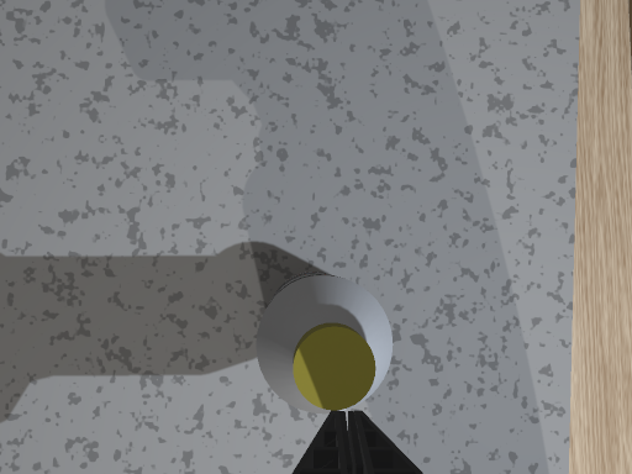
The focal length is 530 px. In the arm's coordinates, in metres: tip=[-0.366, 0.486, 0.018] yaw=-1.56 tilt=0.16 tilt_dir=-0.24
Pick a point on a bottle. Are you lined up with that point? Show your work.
Bottle: pixel (326, 349)
Where the gripper would land: (336, 396)
Gap right in the image: about -0.004 m
Gap up in the image: about 0.016 m
Image right, in the arm's axes = (cos(yaw), sin(yaw)) = (cos(-1.56), sin(-1.56)) = (0.011, -1.000)
Image up, in the arm's axes = (-sin(yaw), cos(yaw)) = (1.000, 0.011)
Move = gap right * image right + gap up * image up = -0.004 * (0.011, -1.000) + 0.016 * (1.000, 0.011) = (0.016, 0.004) m
Target = tip + move = (-0.366, 0.486) + (0.016, 0.004) = (-0.350, 0.490) m
Distance to move = sqrt(0.016^2 + 0.004^2) = 0.016 m
Lined up (within 0.02 m)? 0.016 < 0.02, so yes
